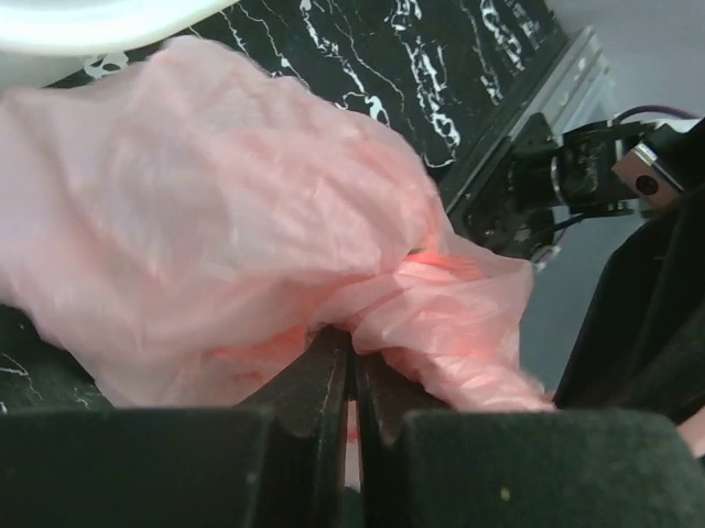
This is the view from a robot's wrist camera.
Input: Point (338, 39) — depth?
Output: 15.8 in
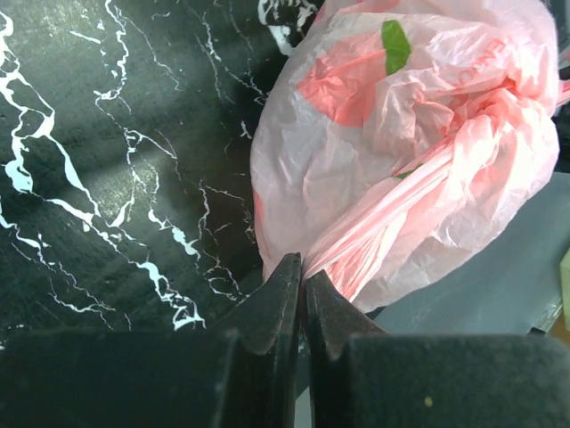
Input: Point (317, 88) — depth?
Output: 8.2 in
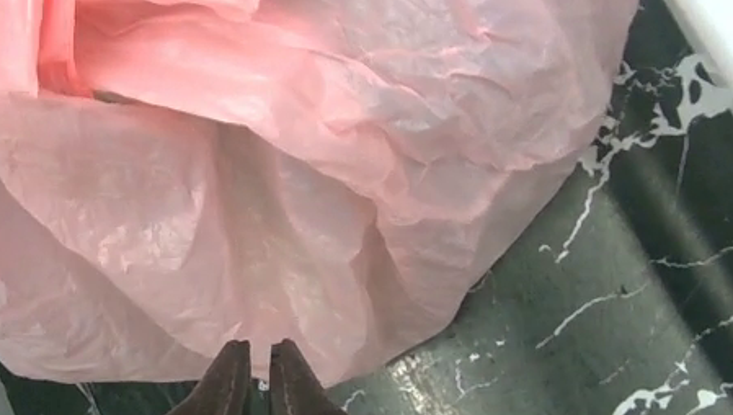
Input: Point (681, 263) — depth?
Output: 12.3 in
